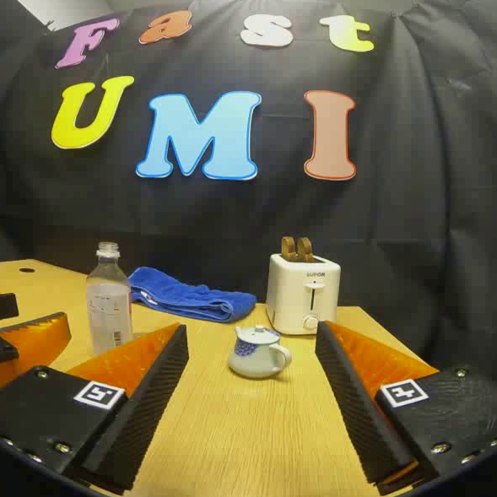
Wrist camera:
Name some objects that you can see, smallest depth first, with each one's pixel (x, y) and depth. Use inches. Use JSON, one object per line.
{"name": "clear plastic bottle", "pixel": [108, 289], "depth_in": 10.9}
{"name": "white blue teapot", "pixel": [256, 353], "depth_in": 12.4}
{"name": "white toaster", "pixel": [300, 295], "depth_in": 18.5}
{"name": "blue towel", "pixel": [152, 288], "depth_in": 25.0}
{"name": "yellow letter U", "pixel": [65, 134], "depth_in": 28.0}
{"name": "blue letter M", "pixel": [227, 125], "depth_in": 29.0}

